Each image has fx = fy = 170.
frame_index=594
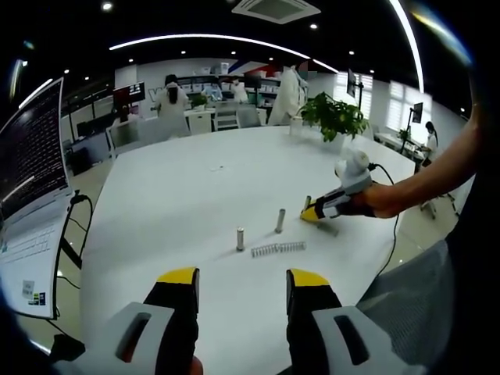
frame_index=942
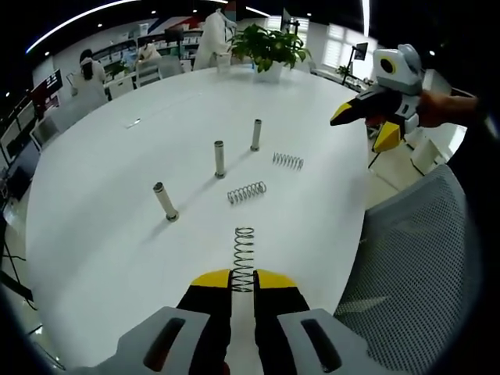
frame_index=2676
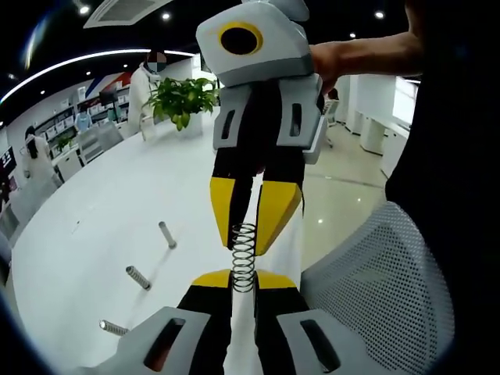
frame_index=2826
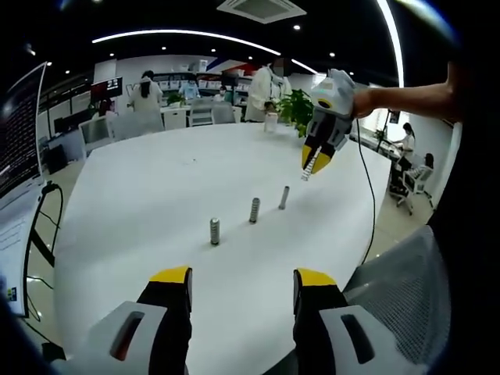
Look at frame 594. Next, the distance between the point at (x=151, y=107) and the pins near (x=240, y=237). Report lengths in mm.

5825 mm

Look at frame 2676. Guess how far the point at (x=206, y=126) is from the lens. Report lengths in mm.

945 mm

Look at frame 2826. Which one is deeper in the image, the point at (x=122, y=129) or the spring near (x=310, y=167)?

the point at (x=122, y=129)

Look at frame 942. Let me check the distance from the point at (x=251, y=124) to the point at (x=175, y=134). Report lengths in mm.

172 mm

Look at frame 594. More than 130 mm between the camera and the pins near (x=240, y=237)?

yep

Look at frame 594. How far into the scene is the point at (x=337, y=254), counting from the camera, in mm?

285 mm

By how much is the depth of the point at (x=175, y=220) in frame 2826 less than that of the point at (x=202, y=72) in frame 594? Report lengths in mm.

4004 mm

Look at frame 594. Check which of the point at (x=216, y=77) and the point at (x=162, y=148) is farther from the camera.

the point at (x=216, y=77)

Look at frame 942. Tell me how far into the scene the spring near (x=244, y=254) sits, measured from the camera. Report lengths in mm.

172 mm

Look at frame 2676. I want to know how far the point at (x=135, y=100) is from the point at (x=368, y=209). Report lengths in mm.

2558 mm

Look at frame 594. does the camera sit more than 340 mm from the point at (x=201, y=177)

yep

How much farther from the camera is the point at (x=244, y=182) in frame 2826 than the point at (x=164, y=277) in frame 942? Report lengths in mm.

330 mm

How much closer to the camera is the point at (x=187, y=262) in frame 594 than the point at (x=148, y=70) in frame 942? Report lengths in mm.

1488 mm

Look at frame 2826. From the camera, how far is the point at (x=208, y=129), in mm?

1042 mm

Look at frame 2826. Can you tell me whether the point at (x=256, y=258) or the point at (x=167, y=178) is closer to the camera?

the point at (x=256, y=258)

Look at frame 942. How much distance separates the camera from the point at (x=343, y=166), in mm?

287 mm

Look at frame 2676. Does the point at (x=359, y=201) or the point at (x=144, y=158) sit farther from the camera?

the point at (x=359, y=201)

